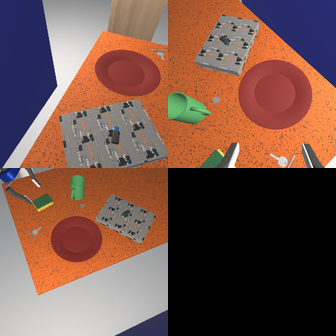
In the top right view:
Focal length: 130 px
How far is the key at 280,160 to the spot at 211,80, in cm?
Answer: 34 cm
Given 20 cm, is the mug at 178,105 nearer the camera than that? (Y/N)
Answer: N
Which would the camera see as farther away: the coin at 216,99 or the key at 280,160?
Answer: the coin
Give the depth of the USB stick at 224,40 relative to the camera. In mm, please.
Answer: 487 mm
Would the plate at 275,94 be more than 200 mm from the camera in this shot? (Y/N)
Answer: Y
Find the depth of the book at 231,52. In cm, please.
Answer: 47 cm
